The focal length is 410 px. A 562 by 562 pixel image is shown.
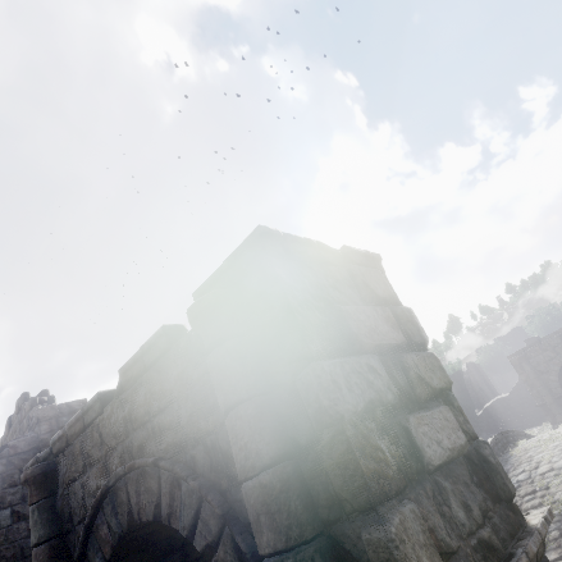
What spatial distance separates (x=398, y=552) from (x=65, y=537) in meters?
6.33

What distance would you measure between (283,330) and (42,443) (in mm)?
11046

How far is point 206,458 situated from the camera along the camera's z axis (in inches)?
190

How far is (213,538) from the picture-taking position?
460 cm

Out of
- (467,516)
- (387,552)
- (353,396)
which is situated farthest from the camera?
(467,516)

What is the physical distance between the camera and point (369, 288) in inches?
207

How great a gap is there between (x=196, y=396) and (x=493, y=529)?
3.46m

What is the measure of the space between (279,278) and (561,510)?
13.7 m

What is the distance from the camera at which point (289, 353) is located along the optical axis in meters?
4.00

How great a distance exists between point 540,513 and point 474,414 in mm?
43312

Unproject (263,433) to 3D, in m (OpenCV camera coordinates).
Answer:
(-0.15, 1.43, 3.93)

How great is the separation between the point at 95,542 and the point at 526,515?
592 centimetres

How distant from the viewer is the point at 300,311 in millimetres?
4101

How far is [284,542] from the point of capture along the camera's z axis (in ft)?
11.6

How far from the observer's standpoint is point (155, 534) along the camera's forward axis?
21.4ft

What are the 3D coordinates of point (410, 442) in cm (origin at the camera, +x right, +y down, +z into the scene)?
(129, 161, 410)

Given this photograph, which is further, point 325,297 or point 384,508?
point 325,297

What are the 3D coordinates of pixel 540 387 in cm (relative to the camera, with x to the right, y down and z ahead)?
(1863, 769, 2868)

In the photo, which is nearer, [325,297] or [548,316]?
[325,297]

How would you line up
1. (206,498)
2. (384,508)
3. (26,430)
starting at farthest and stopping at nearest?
(26,430)
(206,498)
(384,508)

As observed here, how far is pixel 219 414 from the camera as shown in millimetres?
4719

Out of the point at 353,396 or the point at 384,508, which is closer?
the point at 384,508

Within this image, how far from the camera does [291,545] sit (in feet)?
11.5
